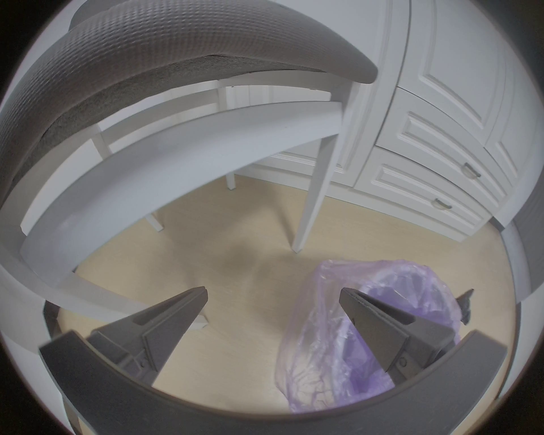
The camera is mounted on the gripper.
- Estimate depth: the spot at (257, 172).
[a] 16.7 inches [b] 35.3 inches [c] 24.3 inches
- [c]
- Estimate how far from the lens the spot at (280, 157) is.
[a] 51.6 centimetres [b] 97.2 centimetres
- [a]
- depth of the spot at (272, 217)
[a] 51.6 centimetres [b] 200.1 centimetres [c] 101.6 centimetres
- [a]
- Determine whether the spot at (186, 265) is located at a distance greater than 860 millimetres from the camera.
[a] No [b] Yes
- [a]
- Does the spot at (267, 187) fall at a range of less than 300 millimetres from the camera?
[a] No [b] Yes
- [a]
